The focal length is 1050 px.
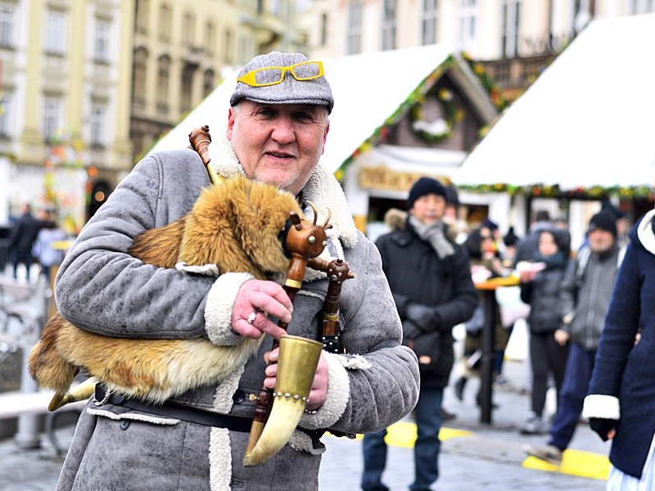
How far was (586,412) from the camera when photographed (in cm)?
402

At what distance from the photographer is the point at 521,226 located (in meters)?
14.7

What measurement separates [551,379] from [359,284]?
1040 cm

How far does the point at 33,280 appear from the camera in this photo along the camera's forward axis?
75.6 ft

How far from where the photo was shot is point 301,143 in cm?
244

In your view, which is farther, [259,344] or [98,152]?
[98,152]

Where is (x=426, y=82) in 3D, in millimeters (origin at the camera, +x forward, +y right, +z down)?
(9625, 907, -1501)

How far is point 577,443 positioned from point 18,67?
42016 millimetres

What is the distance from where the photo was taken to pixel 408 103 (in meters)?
9.28

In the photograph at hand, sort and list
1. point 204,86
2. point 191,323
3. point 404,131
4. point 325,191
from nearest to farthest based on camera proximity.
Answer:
point 191,323 → point 325,191 → point 404,131 → point 204,86

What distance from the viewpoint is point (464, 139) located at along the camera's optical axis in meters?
11.5

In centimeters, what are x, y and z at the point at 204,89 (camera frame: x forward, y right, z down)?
(6038, -709, -898)

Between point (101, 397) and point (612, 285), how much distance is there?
6206 millimetres

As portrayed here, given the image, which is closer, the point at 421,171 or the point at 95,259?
the point at 95,259

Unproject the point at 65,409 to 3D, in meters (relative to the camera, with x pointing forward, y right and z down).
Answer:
(7.49, -1.87, 1.17)

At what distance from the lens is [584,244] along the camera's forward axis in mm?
9589

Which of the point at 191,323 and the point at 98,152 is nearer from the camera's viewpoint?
the point at 191,323

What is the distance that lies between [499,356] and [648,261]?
7.27 meters

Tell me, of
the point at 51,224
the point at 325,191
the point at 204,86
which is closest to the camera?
the point at 325,191

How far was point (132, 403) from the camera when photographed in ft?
7.65

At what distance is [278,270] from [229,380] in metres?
0.27

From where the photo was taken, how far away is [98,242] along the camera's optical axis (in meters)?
2.28

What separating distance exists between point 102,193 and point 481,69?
4052 cm
